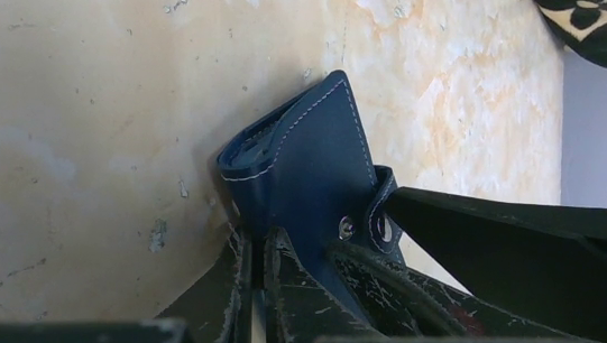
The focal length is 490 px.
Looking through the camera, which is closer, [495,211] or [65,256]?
[65,256]

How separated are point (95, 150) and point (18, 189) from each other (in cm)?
2.0

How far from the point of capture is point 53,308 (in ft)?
0.342

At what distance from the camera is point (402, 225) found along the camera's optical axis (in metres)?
0.184

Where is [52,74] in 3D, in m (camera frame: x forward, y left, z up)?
(0.103, 0.056, 0.022)

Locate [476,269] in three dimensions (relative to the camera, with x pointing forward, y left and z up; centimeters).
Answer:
(16.8, -5.7, -3.3)

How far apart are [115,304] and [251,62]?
0.280 feet

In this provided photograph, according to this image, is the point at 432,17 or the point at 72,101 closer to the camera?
the point at 72,101

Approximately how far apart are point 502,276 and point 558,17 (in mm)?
418

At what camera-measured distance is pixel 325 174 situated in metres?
0.163

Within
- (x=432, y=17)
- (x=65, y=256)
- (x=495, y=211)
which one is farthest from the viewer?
(x=432, y=17)

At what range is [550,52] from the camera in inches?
21.42

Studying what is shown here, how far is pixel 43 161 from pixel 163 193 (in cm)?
3.4

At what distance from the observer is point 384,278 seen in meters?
0.141

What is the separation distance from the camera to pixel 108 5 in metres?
0.114

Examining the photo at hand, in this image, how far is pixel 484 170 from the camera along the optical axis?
36.4 cm

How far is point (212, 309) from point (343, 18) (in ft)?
0.504

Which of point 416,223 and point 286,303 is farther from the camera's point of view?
point 416,223

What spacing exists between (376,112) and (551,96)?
1.341 feet

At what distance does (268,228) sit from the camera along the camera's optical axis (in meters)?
0.137

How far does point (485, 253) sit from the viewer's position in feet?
0.529

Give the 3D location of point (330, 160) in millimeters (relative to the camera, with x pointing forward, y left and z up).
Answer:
(165, -9, 4)

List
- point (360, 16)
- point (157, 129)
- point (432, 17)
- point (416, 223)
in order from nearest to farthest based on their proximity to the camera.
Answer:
point (157, 129), point (416, 223), point (360, 16), point (432, 17)
